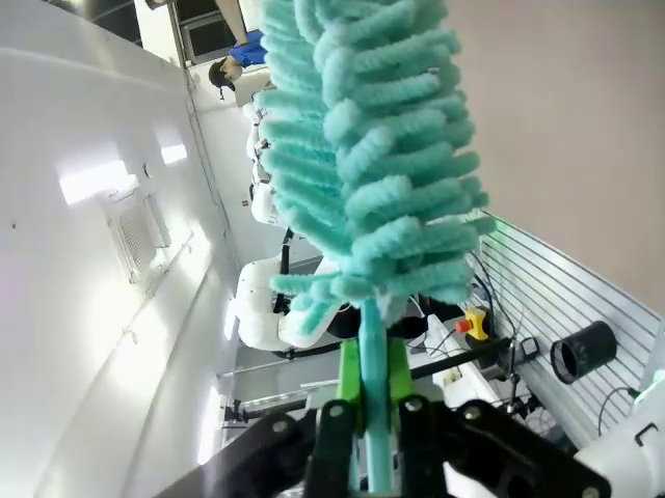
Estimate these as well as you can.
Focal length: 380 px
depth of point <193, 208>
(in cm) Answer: 452.6
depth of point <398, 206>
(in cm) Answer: 10.5
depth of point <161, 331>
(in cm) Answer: 288.4
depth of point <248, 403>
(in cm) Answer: 349.2
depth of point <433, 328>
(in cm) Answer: 116.6
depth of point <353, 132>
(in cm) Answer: 10.4
